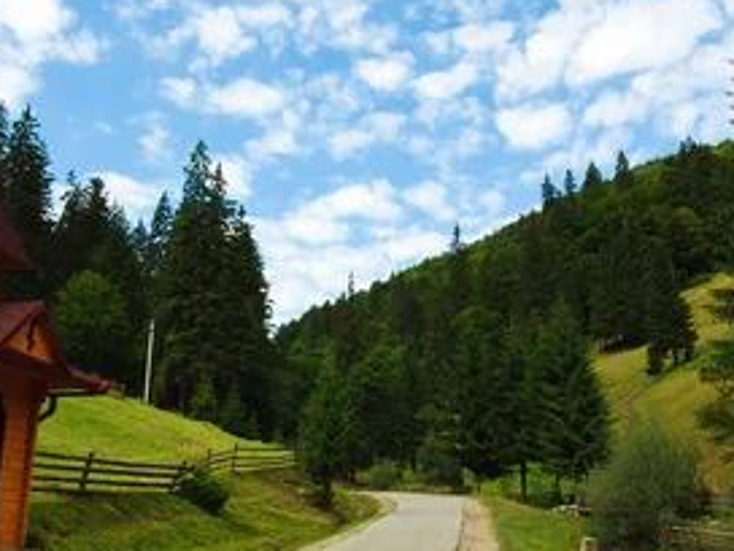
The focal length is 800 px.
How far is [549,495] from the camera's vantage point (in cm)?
5265

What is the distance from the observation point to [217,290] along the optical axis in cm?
5823

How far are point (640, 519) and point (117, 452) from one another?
20.2 m

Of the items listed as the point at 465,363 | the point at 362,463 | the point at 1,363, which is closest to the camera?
the point at 1,363

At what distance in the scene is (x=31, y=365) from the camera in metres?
15.2

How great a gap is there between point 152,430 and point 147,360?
22644mm

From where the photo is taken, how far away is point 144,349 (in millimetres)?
63609

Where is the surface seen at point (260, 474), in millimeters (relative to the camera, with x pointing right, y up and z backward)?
(-5360, -9737, -39369)

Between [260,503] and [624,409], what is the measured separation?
38482mm

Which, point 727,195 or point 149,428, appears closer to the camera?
point 727,195

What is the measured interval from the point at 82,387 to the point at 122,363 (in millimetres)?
49056

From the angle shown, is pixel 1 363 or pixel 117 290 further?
pixel 117 290

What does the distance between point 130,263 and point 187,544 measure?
5202cm

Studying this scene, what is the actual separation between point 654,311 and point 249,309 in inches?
1451

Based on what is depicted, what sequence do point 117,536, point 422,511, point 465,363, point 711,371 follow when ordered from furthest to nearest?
point 465,363 > point 422,511 > point 711,371 > point 117,536

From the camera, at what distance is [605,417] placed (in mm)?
50024

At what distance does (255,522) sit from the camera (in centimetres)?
2825

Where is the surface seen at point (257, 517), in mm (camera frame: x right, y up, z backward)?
(-4111, -8874, -29504)

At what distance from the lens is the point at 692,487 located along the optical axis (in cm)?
3072

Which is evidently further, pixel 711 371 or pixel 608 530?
pixel 608 530

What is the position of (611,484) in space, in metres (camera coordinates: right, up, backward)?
(8.91, -7.69, -30.43)

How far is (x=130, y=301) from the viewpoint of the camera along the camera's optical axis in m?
68.4

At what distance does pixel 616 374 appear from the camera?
75865 mm
